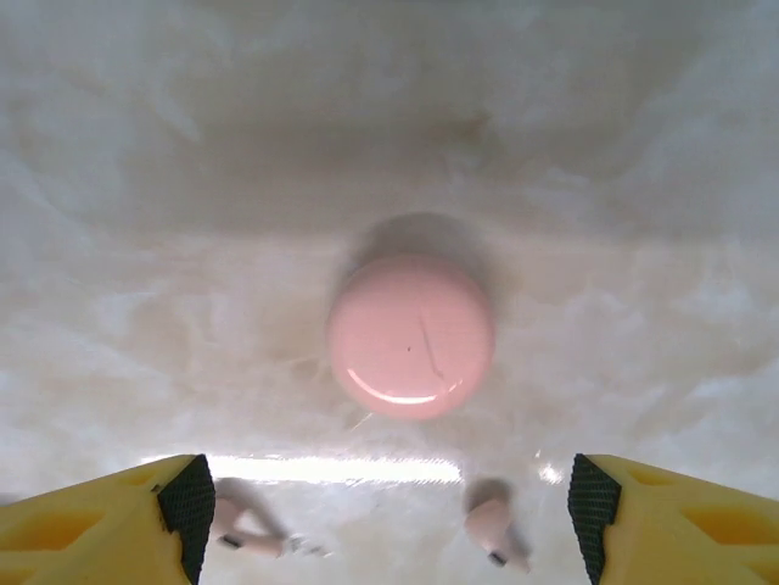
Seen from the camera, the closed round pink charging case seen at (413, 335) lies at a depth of 134 millimetres.
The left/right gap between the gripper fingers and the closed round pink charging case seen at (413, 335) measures 6 millimetres to the right.
